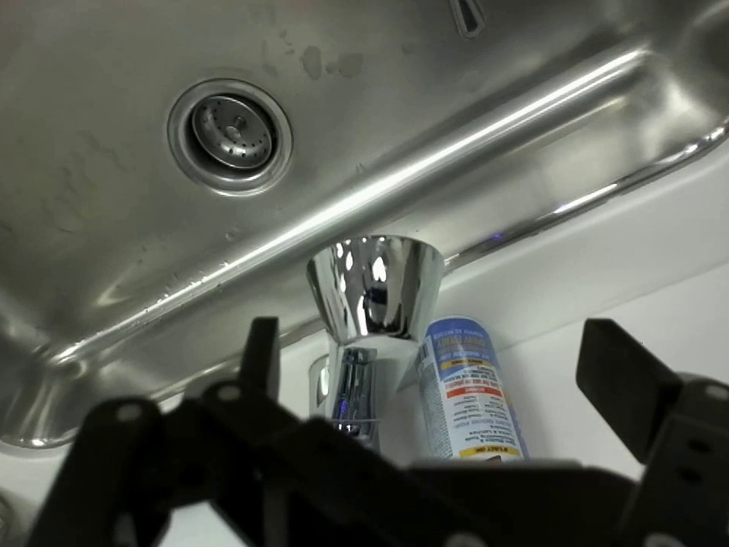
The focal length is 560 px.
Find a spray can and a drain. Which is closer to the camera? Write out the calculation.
Spray can: pixel (468, 415), depth ≈ 40.8 cm
Drain: pixel (229, 131), depth ≈ 51.4 cm
Comparison: 40.8 < 51.4
Closer to the camera: spray can
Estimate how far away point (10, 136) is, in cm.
50.7
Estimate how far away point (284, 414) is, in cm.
10.5
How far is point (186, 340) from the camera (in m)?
0.580
